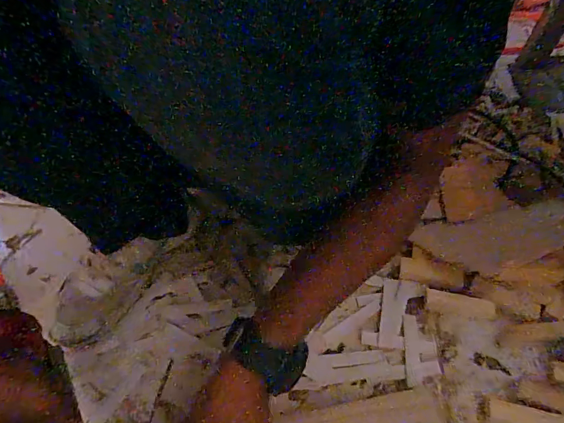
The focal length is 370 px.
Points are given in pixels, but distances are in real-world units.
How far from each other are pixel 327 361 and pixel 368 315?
72mm

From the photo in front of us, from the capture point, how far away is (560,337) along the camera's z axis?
0.295 metres

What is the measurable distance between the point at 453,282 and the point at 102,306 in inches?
15.89

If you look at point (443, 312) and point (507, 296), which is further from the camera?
point (443, 312)

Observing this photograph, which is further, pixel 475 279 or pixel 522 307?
pixel 475 279

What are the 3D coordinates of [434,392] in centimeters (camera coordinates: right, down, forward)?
(15.7, 18.6, 37.2)

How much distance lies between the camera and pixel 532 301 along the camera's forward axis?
32.1 centimetres

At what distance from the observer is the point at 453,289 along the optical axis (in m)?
0.405

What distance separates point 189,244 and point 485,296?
335mm

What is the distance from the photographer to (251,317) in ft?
1.375

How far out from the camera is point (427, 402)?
36.8cm

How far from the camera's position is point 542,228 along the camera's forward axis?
293 millimetres

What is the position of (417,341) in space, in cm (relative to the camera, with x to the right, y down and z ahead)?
(15.1, 14.6, 40.5)

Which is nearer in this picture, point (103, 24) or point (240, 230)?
point (103, 24)

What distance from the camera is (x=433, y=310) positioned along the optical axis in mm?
419

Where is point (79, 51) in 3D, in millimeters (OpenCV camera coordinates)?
(-190, -149, 350)

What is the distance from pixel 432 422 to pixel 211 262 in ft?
0.945

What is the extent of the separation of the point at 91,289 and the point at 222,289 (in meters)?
0.156

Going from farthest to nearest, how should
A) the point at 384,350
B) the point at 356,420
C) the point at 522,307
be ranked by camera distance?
1. the point at 384,350
2. the point at 356,420
3. the point at 522,307

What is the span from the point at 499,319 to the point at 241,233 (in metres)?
0.285

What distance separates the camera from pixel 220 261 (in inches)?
17.23

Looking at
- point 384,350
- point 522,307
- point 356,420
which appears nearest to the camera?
point 522,307

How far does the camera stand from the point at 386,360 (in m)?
0.401
